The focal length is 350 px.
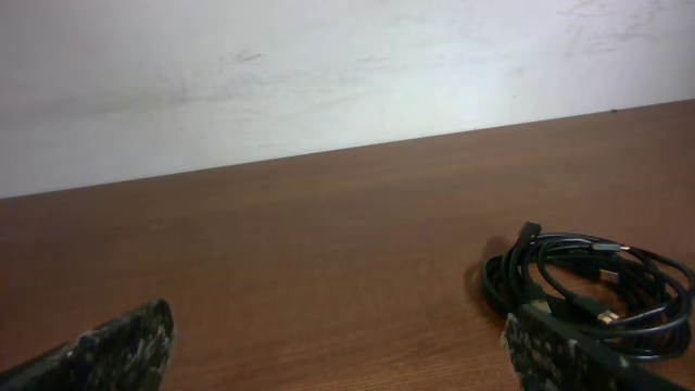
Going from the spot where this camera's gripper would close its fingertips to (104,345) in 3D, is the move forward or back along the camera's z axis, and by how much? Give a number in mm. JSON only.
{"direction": "back", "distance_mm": 28}

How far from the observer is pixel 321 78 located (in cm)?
57.1

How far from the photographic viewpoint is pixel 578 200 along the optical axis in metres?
0.426

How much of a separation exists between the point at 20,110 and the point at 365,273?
0.591 metres

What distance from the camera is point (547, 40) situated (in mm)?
585

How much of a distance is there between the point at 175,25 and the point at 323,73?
8.82 inches

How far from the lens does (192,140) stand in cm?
59.5

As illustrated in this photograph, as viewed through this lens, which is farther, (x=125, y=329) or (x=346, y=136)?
(x=346, y=136)

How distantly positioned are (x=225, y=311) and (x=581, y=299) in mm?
301

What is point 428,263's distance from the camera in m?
0.358

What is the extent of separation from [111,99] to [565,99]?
776 mm

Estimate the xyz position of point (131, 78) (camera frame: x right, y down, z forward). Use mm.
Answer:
(-331, -181, 535)

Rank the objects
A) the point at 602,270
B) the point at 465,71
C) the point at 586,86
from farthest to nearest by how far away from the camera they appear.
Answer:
the point at 586,86 > the point at 465,71 > the point at 602,270

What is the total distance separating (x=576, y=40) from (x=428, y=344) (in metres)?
0.590

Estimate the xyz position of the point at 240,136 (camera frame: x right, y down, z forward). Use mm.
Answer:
(-184, -103, 601)

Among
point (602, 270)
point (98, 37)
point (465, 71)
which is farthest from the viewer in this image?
point (465, 71)

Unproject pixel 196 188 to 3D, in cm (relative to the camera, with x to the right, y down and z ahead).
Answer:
(-24.0, -1.3, 55.5)

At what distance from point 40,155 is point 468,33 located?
28.63 inches

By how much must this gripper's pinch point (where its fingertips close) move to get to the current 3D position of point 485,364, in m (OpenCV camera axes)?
(0.103, 0.090, 0.163)

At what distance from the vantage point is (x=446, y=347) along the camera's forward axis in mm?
274

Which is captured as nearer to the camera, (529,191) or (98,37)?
(529,191)

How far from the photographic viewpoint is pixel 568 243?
13.09 inches

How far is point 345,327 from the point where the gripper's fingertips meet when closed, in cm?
21.8

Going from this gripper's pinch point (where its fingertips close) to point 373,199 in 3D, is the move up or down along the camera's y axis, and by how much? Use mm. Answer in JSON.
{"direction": "up", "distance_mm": 30}

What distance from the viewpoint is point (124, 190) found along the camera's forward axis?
0.574m

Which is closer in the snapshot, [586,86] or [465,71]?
[465,71]

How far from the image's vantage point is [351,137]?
628 millimetres
